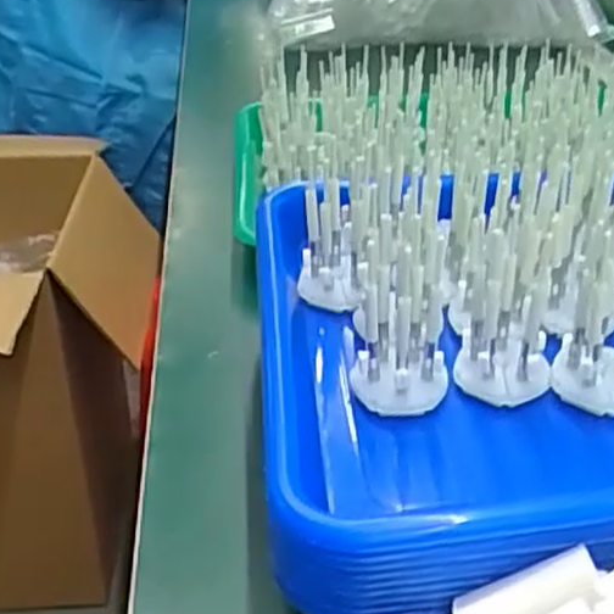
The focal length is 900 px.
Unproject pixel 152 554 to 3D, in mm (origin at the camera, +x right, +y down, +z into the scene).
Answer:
(-75, 121, 444)

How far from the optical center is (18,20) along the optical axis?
4.626ft

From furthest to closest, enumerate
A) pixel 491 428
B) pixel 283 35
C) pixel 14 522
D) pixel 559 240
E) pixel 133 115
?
pixel 133 115, pixel 14 522, pixel 283 35, pixel 559 240, pixel 491 428

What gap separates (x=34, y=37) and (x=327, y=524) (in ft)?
4.248

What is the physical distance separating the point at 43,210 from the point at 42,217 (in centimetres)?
1.1

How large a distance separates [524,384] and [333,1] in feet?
2.033

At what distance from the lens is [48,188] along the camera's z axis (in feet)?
4.240

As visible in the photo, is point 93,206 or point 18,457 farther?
point 93,206

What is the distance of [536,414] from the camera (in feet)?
1.188

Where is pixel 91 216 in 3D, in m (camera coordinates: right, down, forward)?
(-0.312, -0.132, 1.324)

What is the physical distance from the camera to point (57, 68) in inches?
55.56

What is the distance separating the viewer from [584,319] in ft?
1.161

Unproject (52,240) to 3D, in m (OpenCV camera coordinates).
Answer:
(-0.373, -0.098, 1.343)

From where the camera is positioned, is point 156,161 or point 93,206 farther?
point 156,161

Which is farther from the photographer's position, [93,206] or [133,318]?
[133,318]

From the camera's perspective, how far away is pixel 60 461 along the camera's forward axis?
3.830 ft

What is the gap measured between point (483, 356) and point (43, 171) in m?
1.046

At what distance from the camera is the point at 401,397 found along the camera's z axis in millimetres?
353

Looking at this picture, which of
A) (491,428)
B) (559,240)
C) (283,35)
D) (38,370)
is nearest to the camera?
(491,428)

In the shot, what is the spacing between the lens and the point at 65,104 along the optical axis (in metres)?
1.442

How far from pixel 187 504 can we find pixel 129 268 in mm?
1002

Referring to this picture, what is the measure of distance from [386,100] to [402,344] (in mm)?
364

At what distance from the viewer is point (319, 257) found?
420mm
